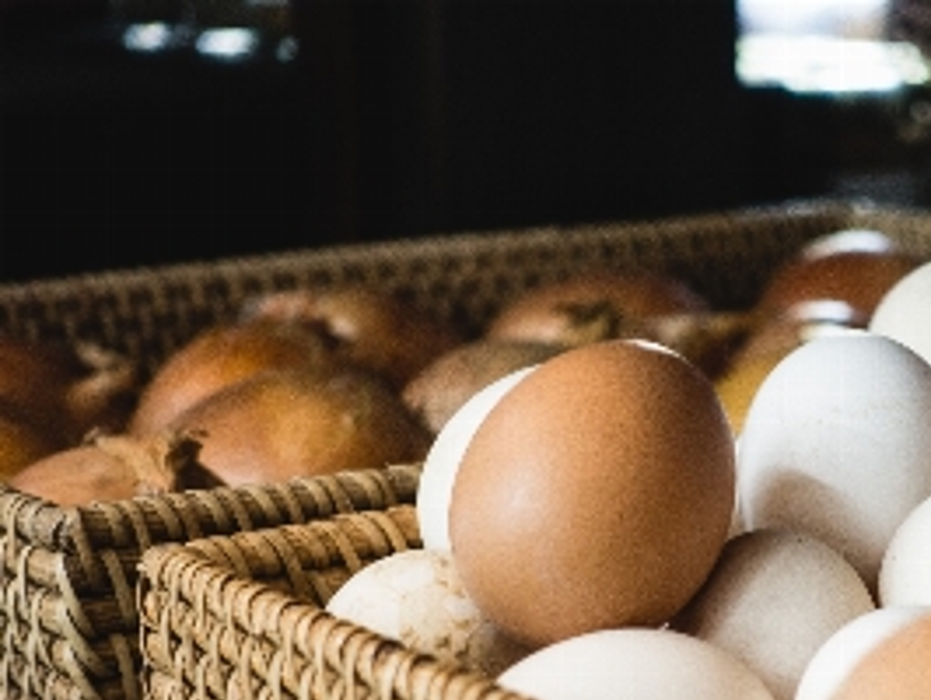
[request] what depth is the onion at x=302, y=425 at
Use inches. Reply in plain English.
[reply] From the viewpoint of this photo, the onion at x=302, y=425 is 25.0 inches away.
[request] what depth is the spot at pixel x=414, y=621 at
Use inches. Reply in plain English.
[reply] From the viewpoint of this photo, the spot at pixel x=414, y=621 is 20.2 inches away.
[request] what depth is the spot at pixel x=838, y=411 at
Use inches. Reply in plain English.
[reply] From the viewpoint of this photo, the spot at pixel x=838, y=411 is 21.4 inches away.
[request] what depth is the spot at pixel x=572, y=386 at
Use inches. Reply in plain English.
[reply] From the viewpoint of this photo, the spot at pixel x=572, y=386 is 19.6 inches away.
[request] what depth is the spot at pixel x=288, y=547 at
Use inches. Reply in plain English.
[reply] From the viewpoint of this photo, the spot at pixel x=288, y=547 is 21.0 inches away.
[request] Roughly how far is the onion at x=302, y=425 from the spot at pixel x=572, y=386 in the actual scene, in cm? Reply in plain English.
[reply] The segment joining the onion at x=302, y=425 and the spot at pixel x=572, y=386 has a length of 15.6 centimeters.
